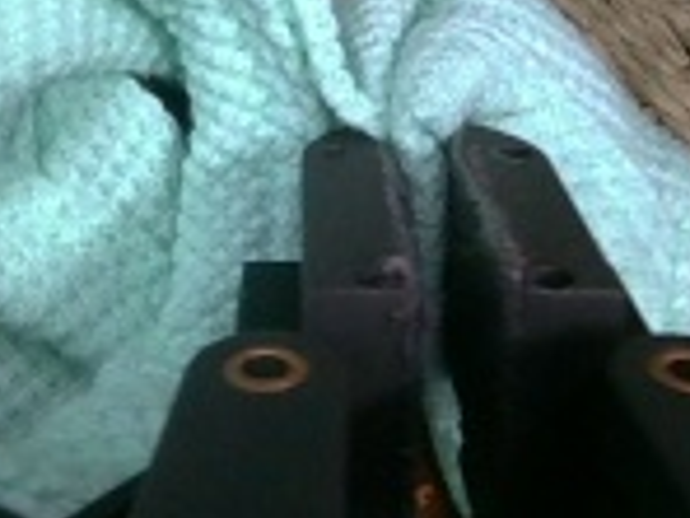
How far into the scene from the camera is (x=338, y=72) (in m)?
0.10

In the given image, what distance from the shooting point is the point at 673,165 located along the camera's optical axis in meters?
0.12

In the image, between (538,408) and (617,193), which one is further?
(617,193)

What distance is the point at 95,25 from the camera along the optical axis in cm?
9.3

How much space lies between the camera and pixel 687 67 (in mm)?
135

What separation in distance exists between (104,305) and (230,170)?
1.7 cm

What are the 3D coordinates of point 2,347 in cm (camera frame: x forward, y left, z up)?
(9.6, 3.2, -0.8)

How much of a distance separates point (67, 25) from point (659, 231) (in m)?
0.07

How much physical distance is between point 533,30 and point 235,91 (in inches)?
1.44

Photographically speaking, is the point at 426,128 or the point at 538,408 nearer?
the point at 538,408

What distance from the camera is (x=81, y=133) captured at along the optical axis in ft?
0.31

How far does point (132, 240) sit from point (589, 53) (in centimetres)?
6.1

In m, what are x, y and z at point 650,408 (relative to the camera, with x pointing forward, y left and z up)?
(0.069, -0.020, -0.010)

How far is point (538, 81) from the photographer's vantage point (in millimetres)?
110

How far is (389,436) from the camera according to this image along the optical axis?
0.265 ft

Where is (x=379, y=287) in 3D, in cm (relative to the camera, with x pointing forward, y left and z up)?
(8.0, -0.3, -0.2)

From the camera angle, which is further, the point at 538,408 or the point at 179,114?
the point at 179,114

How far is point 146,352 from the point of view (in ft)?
0.32

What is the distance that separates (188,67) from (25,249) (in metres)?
0.02

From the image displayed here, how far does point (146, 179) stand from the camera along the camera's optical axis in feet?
0.32
